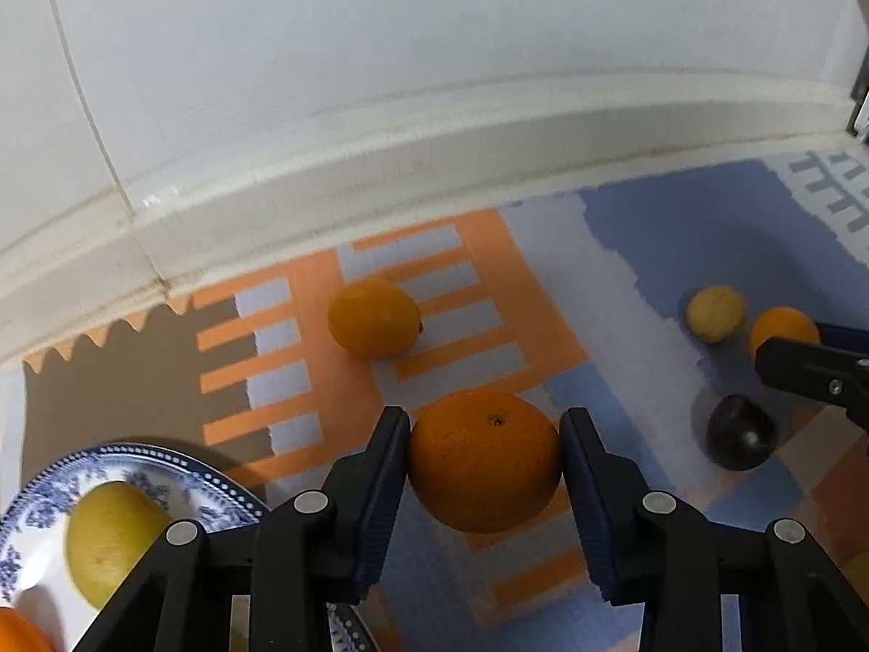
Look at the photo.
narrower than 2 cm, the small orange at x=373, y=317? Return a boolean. false
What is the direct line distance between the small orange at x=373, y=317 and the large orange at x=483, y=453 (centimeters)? 8.4
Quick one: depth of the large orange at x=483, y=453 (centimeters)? 10.2
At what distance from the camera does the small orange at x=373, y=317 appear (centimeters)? 16.8
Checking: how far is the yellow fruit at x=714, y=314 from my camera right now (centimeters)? 18.1
